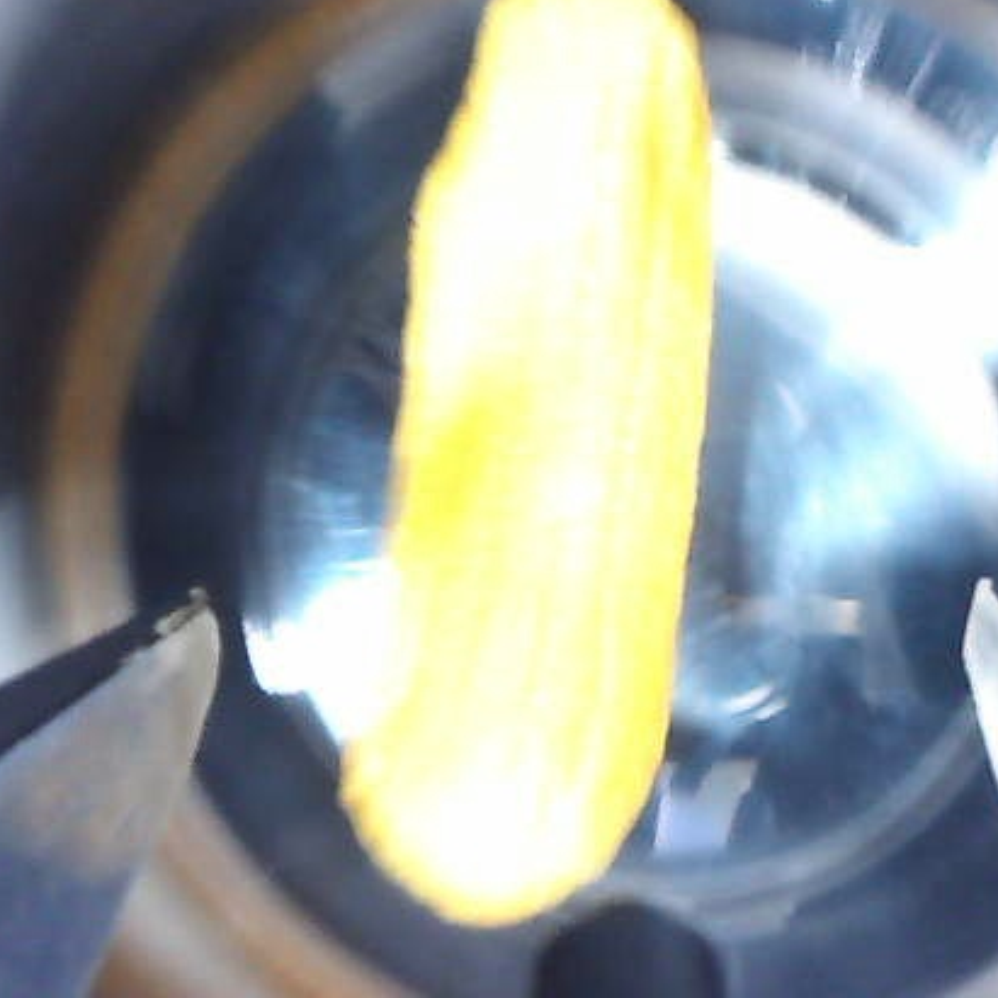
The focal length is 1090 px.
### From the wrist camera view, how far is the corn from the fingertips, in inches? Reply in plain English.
Around 1.6 inches, I'd say.

